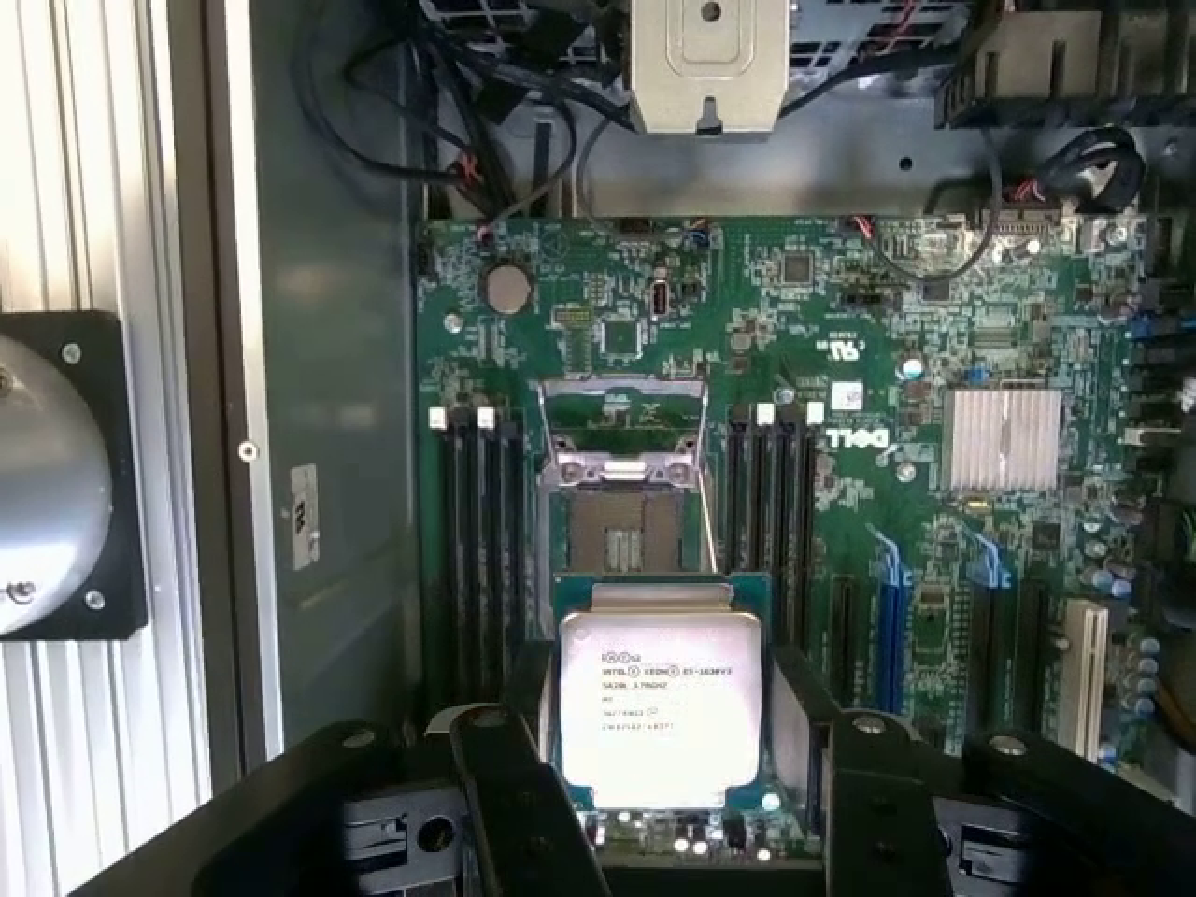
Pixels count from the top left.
The finned silver heatsink @ column 1002, row 438 measures 46 mm across.
Of the two, the small square cpu @ column 662, row 709 and the finned silver heatsink @ column 1002, row 438, the one nearest the camera is the small square cpu.
From the viewpoint of this photo, the green motherboard @ column 896, row 318 is 307 mm away.
